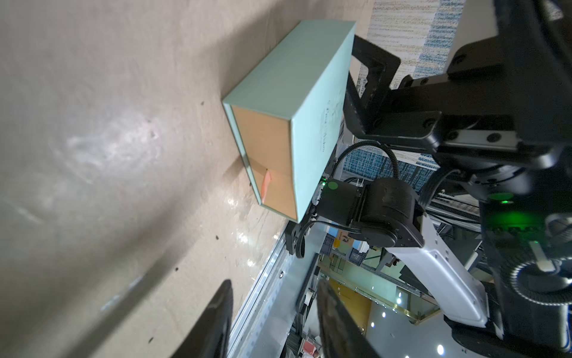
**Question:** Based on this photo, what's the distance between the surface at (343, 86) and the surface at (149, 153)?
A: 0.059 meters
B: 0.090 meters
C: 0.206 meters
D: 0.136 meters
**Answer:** D

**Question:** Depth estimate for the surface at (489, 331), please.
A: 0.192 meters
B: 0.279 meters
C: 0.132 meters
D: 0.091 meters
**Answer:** B

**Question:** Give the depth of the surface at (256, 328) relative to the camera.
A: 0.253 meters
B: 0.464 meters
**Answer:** A

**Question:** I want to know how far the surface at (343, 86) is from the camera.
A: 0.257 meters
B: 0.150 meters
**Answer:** B

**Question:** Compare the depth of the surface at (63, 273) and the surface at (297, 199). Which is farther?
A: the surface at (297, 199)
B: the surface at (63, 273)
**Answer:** A

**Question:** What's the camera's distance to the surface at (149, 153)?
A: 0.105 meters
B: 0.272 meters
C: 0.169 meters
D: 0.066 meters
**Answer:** D

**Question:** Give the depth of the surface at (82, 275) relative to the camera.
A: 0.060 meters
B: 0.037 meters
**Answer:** A

